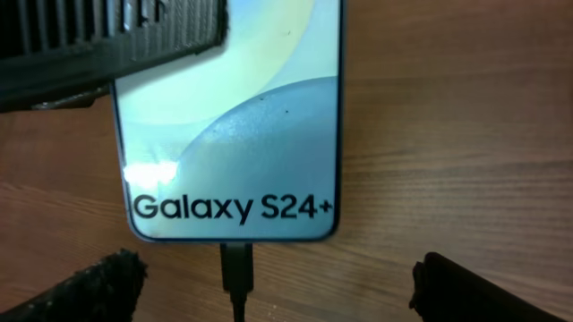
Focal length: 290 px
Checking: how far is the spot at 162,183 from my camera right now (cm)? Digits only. 9.3
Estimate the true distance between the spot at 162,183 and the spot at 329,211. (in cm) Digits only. 5.4
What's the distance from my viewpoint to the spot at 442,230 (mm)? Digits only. 303
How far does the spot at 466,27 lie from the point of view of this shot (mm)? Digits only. 355
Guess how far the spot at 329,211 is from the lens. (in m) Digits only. 0.090
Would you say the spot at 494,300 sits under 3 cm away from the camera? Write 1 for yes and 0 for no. 0
